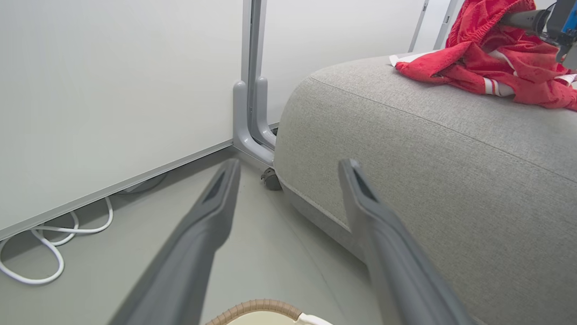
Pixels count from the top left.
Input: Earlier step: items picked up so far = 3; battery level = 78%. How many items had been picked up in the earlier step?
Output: 3 items had been picked up.
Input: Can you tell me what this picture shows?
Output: A gripper's two grey fingers point toward a grey floor beside a light grey upholstered seat with red fabric on top, with white panels and a white cable on the left.
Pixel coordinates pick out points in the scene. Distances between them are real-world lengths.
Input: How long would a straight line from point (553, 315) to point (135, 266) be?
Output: 61.2 cm.
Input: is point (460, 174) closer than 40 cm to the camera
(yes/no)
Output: Yes.
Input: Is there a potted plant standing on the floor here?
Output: No, there is no potted plant on the floor.
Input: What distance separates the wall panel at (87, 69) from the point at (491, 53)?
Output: 61.3 cm.
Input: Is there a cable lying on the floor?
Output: Yes, a white one.
